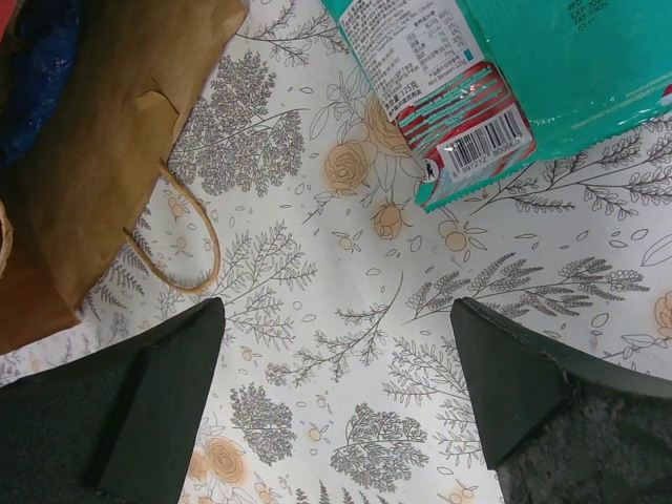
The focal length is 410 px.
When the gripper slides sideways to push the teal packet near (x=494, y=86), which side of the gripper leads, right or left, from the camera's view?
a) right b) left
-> a
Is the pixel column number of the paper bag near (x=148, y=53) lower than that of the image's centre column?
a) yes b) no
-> a
